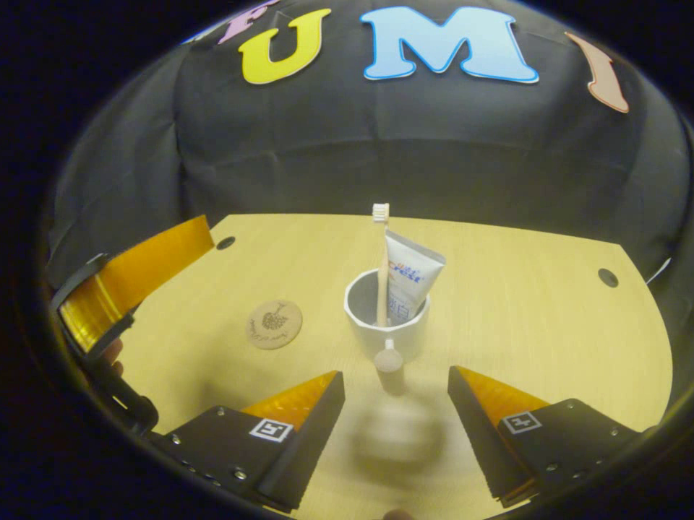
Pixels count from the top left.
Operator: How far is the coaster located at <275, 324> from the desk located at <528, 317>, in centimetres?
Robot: 36.1
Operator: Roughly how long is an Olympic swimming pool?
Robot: 50 metres
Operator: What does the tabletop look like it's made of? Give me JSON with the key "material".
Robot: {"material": "wood or wood-effect board"}
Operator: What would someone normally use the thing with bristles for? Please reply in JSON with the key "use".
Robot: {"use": "brushing teeth"}
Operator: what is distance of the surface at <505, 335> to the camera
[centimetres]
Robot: 22.8
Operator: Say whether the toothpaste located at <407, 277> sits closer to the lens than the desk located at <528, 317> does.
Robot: Yes.
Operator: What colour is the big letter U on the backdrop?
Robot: Yellow
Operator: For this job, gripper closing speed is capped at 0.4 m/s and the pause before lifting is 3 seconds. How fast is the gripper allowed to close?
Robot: The gripper may close at up to 0.4 m/s.
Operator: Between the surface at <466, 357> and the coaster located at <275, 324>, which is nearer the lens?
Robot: surface at <466, 357>
